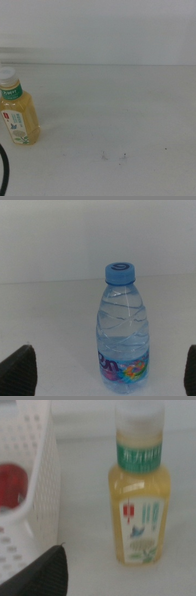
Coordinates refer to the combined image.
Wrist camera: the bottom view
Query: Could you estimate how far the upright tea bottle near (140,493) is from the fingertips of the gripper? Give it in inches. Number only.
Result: 4.4
